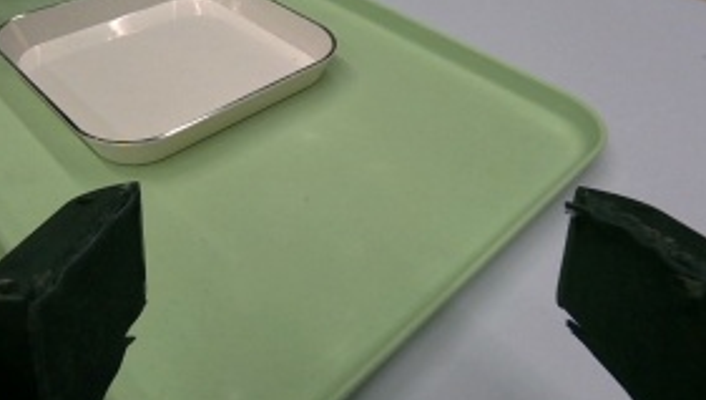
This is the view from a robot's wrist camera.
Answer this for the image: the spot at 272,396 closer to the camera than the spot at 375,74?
yes
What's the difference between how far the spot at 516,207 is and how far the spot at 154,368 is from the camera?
approximately 2.8 inches
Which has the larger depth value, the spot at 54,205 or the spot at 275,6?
the spot at 275,6
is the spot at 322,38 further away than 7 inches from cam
yes
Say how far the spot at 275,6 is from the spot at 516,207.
approximately 7.7 inches
